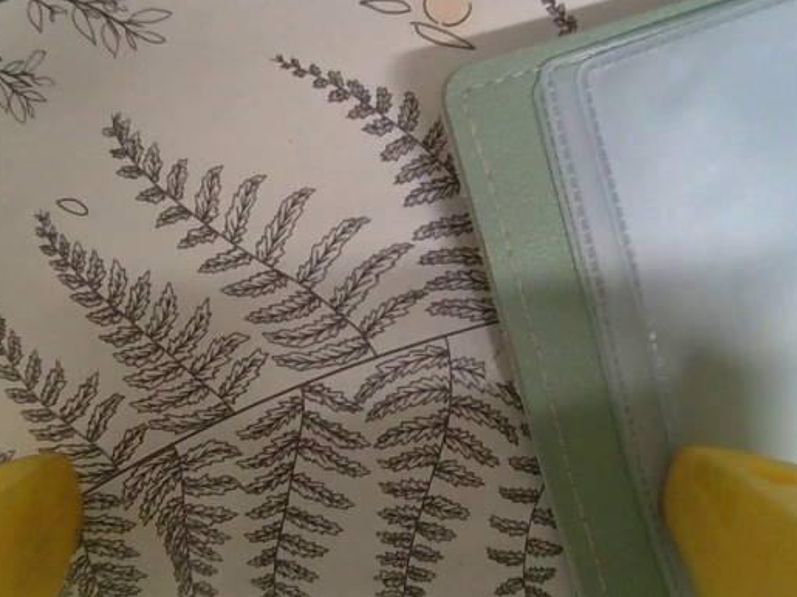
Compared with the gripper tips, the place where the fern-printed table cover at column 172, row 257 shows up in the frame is higher.
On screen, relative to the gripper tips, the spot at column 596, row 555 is lower.
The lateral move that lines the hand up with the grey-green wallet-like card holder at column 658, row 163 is 43 mm right.
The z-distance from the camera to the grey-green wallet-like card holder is 91 mm.
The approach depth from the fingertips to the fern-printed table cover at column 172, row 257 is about 18 mm.
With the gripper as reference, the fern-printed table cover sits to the left.
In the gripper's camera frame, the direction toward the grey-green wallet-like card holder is up.
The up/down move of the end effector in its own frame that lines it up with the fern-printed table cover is 29 mm up.
